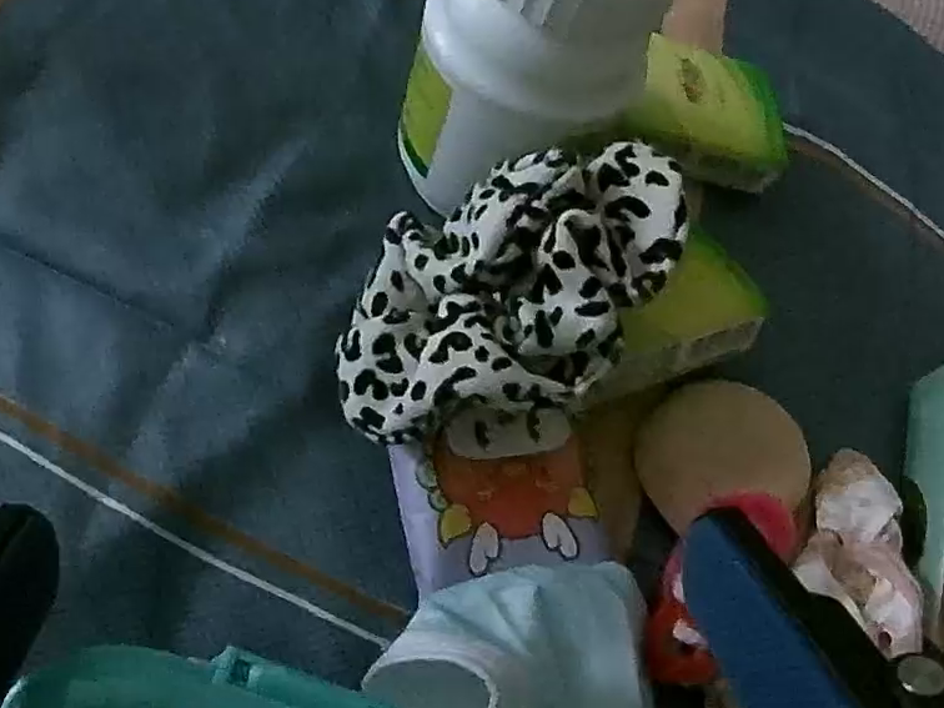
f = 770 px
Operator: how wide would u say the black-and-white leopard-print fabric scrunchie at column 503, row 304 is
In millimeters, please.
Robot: roughly 51 mm
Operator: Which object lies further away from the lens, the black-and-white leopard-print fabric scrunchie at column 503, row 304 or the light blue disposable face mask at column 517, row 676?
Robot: the black-and-white leopard-print fabric scrunchie
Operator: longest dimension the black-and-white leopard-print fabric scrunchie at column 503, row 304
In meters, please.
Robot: roughly 0.077 m
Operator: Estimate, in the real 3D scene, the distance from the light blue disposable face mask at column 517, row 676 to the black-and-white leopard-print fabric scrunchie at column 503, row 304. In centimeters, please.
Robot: roughly 7.6 cm
